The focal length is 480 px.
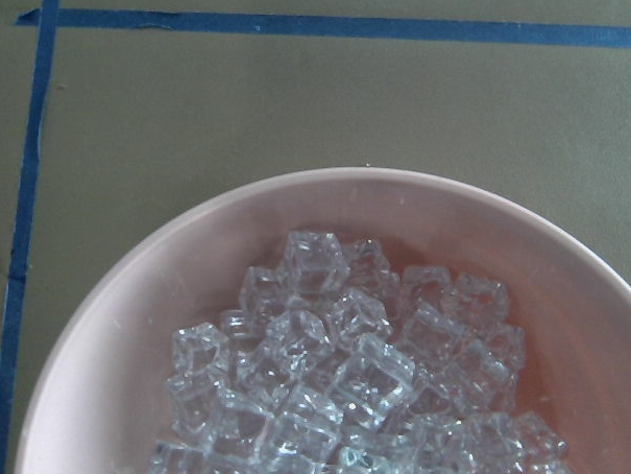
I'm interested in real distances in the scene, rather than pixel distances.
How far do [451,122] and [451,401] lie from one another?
0.13 metres

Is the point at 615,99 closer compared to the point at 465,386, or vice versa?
the point at 465,386

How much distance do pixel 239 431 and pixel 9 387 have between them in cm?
14.2

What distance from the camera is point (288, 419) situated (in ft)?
0.61

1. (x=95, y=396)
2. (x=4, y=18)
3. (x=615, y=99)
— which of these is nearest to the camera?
(x=95, y=396)

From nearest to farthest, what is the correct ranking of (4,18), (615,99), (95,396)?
1. (95,396)
2. (615,99)
3. (4,18)

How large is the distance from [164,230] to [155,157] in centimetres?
11.6

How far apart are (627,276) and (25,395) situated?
11.99 inches

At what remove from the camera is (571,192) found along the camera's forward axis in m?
0.23

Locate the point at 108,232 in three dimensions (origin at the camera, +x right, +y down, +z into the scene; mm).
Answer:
(-107, -2, 248)

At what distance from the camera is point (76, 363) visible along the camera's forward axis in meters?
0.15

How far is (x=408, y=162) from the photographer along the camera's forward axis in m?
0.24

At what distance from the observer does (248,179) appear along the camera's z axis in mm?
244

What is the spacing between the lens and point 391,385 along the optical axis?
0.609 feet

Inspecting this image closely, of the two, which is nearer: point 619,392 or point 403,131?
point 619,392

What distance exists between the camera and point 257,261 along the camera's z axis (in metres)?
0.19

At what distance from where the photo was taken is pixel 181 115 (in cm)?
24.8

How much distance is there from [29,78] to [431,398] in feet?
0.84

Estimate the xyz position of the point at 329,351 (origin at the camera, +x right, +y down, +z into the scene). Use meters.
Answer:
(0.005, 0.045, 0.189)

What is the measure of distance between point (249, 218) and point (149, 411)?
0.321 ft

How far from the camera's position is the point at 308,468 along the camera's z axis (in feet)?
0.60

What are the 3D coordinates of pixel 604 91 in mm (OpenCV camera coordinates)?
(139, -70, 233)

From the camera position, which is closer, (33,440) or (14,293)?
(33,440)
